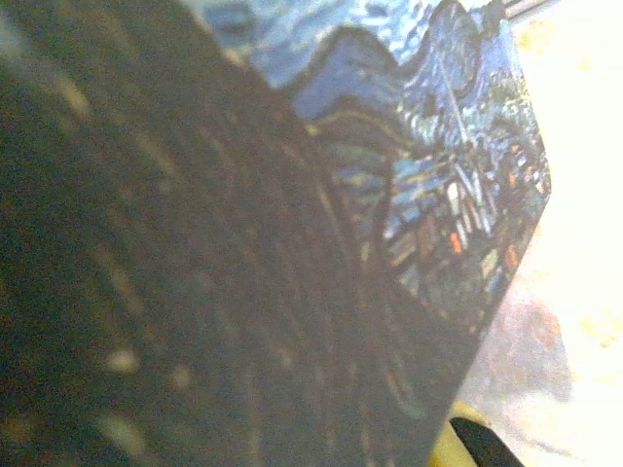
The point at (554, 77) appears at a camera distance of 22.0 inches.
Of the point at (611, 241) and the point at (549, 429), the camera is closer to the point at (549, 429).
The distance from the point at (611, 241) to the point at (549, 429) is 11.3 inches.
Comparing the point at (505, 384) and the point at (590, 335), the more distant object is the point at (590, 335).
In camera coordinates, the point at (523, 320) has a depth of 13.9 inches.
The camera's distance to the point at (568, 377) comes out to 18.1 inches.
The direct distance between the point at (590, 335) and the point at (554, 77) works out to 14.6 inches.
